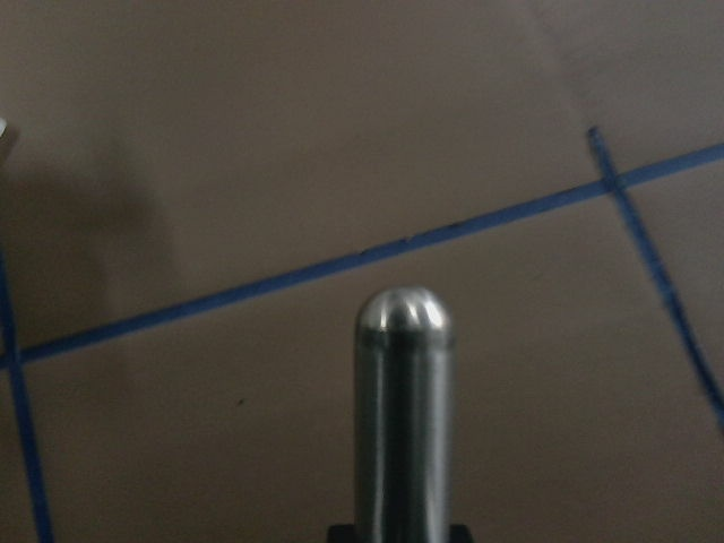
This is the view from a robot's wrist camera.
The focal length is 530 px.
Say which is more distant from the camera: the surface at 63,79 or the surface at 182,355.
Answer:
surface at 63,79
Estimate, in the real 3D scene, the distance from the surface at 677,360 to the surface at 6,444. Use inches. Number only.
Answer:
16.9
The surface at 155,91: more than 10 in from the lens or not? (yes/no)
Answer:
Yes.
